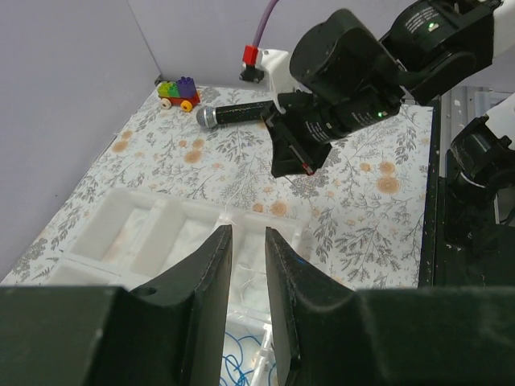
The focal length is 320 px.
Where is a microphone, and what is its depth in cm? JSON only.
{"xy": [210, 117], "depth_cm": 71.1}
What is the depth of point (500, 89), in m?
0.660
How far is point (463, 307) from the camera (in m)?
0.033
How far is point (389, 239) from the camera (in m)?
0.512
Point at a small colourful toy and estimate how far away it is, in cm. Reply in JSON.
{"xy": [179, 92], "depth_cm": 77.5}
